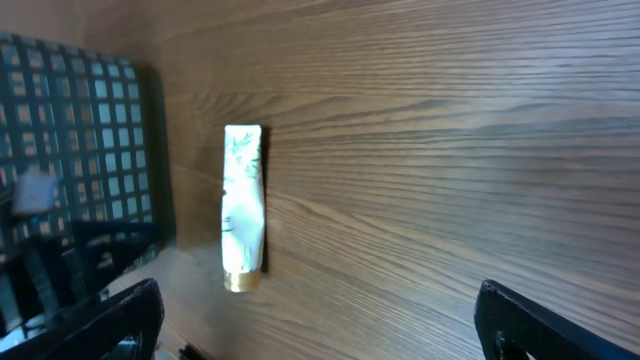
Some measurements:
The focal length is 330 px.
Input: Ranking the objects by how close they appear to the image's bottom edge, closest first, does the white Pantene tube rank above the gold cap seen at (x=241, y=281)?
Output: No.
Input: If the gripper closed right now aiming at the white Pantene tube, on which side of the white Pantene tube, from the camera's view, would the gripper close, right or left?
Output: Right.
